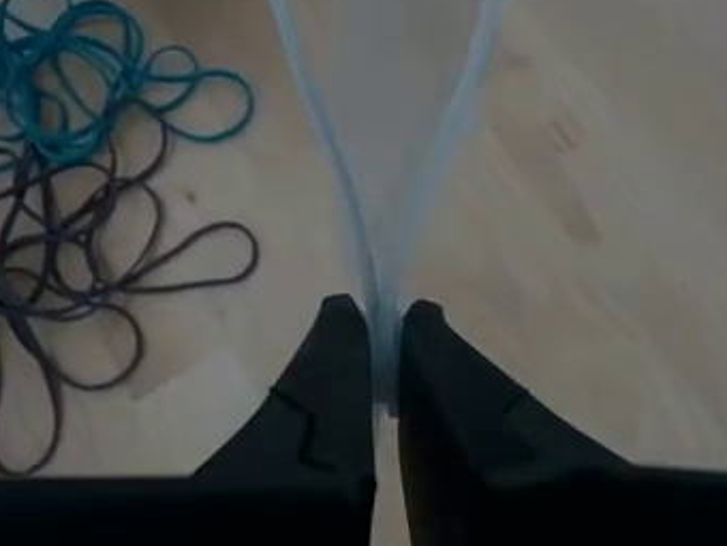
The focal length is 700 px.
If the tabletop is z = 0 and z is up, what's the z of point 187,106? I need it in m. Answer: Around 0.000 meters
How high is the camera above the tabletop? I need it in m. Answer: Around 0.260 meters
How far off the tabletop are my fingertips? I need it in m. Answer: Around 0.149 meters
